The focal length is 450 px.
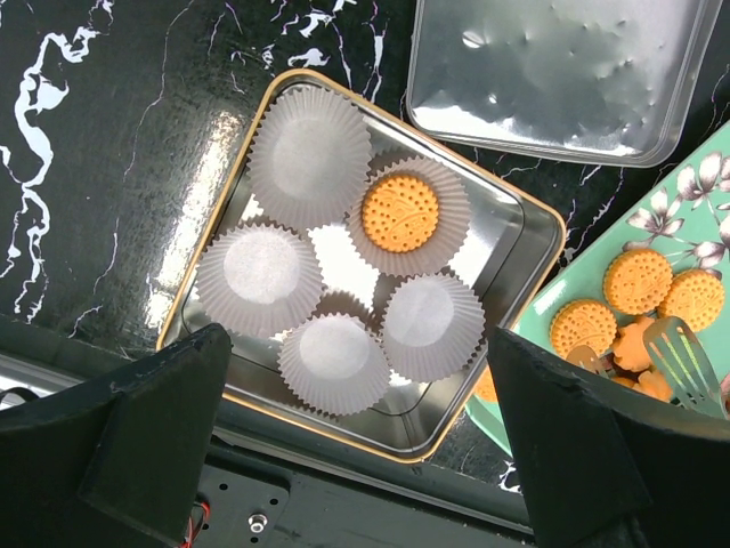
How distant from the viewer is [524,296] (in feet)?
0.875

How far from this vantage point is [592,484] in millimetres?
83

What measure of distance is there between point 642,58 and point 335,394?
11.55 inches

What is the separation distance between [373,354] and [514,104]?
0.182 meters

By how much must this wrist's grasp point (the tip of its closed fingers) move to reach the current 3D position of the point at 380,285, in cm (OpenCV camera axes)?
(1.1, -1.4, 15.6)

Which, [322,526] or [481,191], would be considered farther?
[322,526]

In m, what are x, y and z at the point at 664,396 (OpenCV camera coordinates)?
(0.219, 0.087, 0.324)

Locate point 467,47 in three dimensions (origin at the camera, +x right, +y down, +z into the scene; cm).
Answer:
(6.1, -13.9, 26.6)

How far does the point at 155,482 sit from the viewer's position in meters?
0.098

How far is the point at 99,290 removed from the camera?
11.27 inches

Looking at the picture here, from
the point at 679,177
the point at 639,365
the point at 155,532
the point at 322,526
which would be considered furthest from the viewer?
the point at 322,526

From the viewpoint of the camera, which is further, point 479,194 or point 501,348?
point 479,194

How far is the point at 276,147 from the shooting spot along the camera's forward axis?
0.270m

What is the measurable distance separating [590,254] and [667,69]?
0.127 metres

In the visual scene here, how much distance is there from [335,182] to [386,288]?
8.2cm

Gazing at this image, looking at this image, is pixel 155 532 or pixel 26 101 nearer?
pixel 155 532

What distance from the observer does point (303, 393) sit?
28.7 cm

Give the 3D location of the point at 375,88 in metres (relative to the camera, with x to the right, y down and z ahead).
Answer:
(0.005, -0.115, 0.269)

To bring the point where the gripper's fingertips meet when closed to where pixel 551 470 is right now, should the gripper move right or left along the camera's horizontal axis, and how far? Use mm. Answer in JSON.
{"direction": "right", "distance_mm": 44}

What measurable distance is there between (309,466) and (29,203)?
266 mm

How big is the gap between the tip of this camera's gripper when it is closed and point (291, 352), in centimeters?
14.3

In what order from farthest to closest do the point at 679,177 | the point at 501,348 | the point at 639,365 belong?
1. the point at 639,365
2. the point at 679,177
3. the point at 501,348

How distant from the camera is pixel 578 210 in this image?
0.308 m

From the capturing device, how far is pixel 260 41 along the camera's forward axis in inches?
10.03

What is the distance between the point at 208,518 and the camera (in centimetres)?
34.3

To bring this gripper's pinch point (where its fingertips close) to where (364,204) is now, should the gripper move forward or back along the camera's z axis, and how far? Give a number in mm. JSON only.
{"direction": "forward", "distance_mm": 127}

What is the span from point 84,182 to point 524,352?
27.0cm
